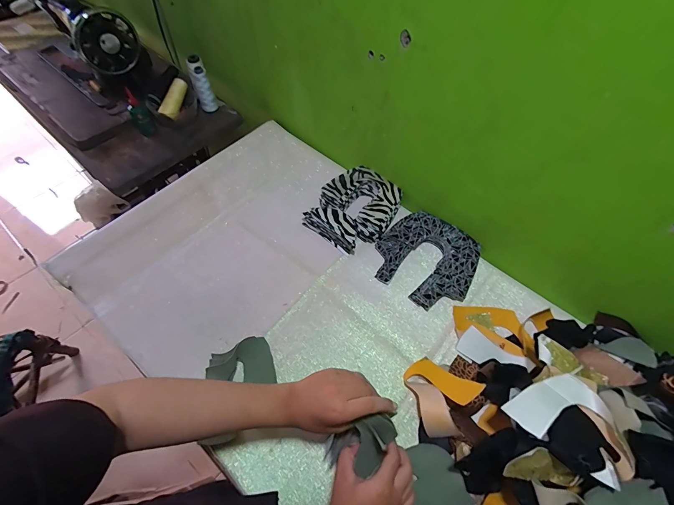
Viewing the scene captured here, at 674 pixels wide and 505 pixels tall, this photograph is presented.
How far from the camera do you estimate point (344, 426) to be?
0.415 meters

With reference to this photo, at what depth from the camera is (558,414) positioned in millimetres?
414

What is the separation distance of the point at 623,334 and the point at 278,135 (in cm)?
86.6

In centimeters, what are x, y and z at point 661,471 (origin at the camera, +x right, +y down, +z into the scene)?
(38.1, 25.8, 38.8)

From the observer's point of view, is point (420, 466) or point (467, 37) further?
point (420, 466)

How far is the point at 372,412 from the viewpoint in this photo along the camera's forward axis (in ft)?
1.260

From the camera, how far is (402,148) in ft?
2.255

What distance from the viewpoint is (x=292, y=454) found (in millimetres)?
510

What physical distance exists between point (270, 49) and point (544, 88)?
58.5 centimetres

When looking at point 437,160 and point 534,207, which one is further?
point 437,160

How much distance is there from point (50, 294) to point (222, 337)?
1.273m

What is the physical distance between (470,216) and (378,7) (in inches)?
15.85

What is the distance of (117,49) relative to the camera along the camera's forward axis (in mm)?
813

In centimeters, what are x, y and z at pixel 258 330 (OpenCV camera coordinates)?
(-14.5, 14.5, 61.0)

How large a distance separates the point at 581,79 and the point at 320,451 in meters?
0.633

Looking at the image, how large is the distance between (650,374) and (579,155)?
357 mm

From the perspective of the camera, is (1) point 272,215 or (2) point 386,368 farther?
(1) point 272,215

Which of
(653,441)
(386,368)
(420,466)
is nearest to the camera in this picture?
(653,441)

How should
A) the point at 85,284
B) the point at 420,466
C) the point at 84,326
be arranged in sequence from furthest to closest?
the point at 84,326 > the point at 85,284 > the point at 420,466

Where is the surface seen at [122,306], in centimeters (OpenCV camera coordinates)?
(-40.8, 10.4, 62.9)

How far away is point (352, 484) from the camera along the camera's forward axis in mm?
399

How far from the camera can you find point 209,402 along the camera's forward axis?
0.356 metres

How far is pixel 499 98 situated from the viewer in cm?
48.0
